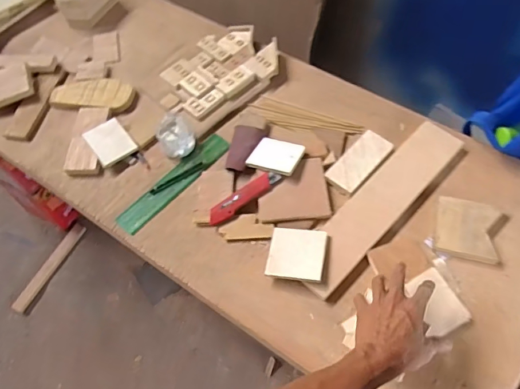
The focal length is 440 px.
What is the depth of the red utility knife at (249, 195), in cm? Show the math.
Edges: (209, 224), (279, 174)
Physical size across the view ≈ 15.4 cm
Size in the image = √((279 − 209)² + (224 − 174)²) = 86 px
Depth = focal length × physical size / size in the image = 440 × 15.4 / 86 = 78.8 cm
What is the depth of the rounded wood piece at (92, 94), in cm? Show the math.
Edges: (54, 89), (135, 97)
Physical size across the view ≈ 17.1 cm
Size in the image = √((135 − 54)² + (97 − 89)²) = 81 px
Depth = focal length × physical size / size in the image = 440 × 17.1 / 81 = 92.9 cm
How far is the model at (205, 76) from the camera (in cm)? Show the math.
Edges: (183, 112), (276, 37)
Physical size across the view ≈ 25.4 cm
Size in the image = √((276 − 183)² + (112 − 37)²) = 119 px
Depth = focal length × physical size / size in the image = 440 × 25.4 / 119 = 93.9 cm
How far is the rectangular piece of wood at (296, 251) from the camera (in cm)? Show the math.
Edges: (269, 249), (325, 258)
Physical size across the view ≈ 9.3 cm
Size in the image = √((325 − 269)² + (258 − 249)²) = 57 px
Depth = focal length × physical size / size in the image = 440 × 9.3 / 57 = 71.8 cm
